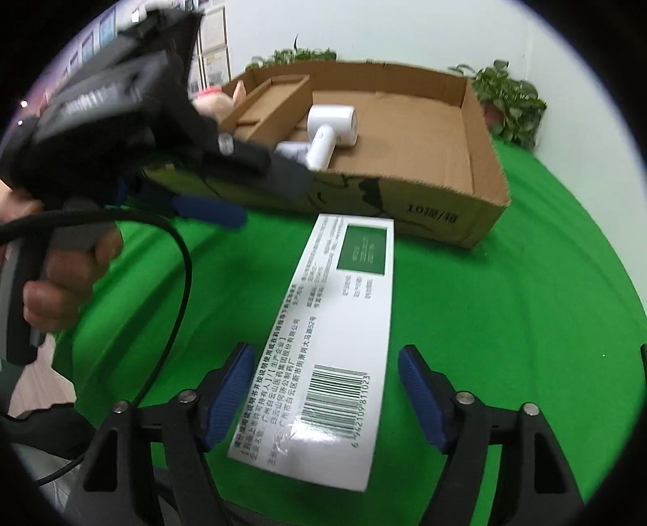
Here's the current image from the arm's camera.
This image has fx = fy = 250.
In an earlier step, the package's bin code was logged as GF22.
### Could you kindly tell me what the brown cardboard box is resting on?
The brown cardboard box is resting on a surface covered with green cloth.

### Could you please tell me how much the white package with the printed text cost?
I can't tell what the package cost from this photo.

### Camera-to-spot at pixel 424,96 range? Use a full sentence.
The depth at the spot at pixel 424,96 is 338 millimetres.

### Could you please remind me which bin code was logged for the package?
Bin code GF22.

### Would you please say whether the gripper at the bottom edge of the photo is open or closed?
The gripper is open, with its two blue-padded jaws apart.

### Depth-wise, which is further back, the pink plush pig located at 214,105 or the spot at pixel 396,298? Use a full sentence.
In this photo, of the pink plush pig located at 214,105 and the spot at pixel 396,298, the more distant one is the pink plush pig located at 214,105.

